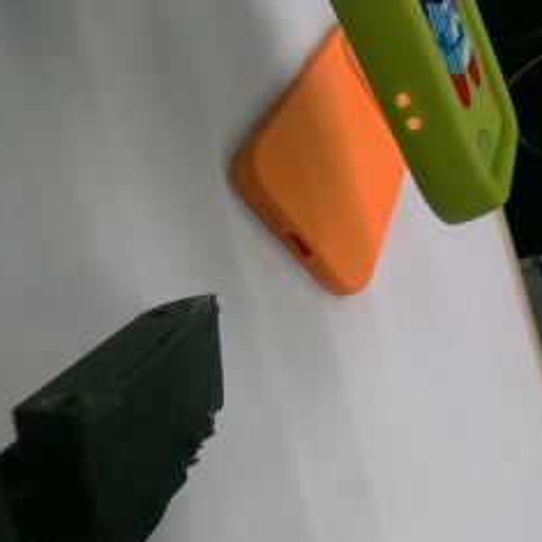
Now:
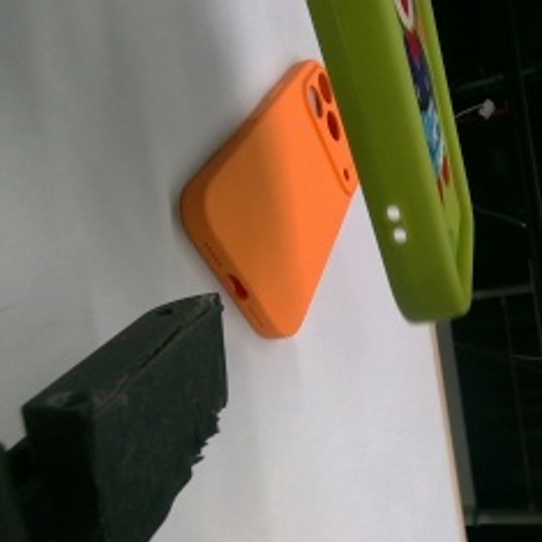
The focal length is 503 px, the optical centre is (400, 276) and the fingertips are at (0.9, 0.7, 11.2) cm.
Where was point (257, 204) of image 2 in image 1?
[309, 162]
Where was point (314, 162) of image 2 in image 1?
[365, 117]
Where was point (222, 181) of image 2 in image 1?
[269, 141]
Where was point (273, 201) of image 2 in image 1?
[326, 159]
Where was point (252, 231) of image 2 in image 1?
[309, 189]
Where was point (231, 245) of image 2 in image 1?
[287, 204]
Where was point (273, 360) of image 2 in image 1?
[348, 317]
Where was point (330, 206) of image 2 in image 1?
[388, 159]
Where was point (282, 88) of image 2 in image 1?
[322, 48]
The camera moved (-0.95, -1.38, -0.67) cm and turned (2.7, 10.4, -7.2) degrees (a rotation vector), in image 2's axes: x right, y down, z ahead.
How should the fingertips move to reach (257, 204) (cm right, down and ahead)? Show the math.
In image 1: (309, 162)
Lens distortion: small
With the camera's turn undone = (309, 162) rotated by (-2.7, -10.4, 7.2) degrees = (227, 165)
Shift in y = 165 − 204 = -39 px
Pixels from centre = 165 − 276 = -111 px
Depth = (focal length × move down − pixels from centre × move ahead) ÷ shift = (503 × (-1.38) − (-111) × (-0.67)) ÷ (-39) = (-694.14 − 74.37) ÷ (-39) = -768.51 ÷ (-39) = 19.7 cm
Right of the camera = (x − centre x) × depth ÷ focal length = (257 − 400) × 19.7 ÷ 503 = -5.6 cm
Down from the camera = (y − centre y) × depth ÷ focal length = (204 − 276) × 19.7 ÷ 503 = -2.8 cm
Offset = (right, down, depth) − fingertips = (-5.6, -2.8, 19.7) − (0.9, 0.7, 11.2) = (-6.5, -3.5, 8.5) cm
Between the fingers? no
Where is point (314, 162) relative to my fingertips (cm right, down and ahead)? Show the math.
In image 1: (365, 117)
Lens distortion: small
With the camera's turn undone = (365, 117) rotated by (-2.7, -10.4, 7.2) degrees = (292, 130)
Shift in y = 130 − 162 = -32 px
Pixels from centre = 130 − 276 = -146 px
Depth = (focal length × move down − pixels from centre × move ahead) ÷ shift = (503 × (-1.38) − (-146) × (-0.67)) ÷ (-32) = (-694.14 − 97.82) ÷ (-32) = -791.96 ÷ (-32) = 24.7 cm
Right of the camera = (x − centre x) × depth ÷ focal length = (314 − 400) × 24.7 ÷ 503 = -4.2 cm
Down from the camera = (y − centre y) × depth ÷ focal length = (162 − 276) × 24.7 ÷ 503 = -5.6 cm
Offset = (right, down, depth) − fingertips = (-4.2, -5.6, 24.7) − (0.9, 0.7, 11.2) = (-5.1, -6.3, 13.5) cm
Between the fingers? no
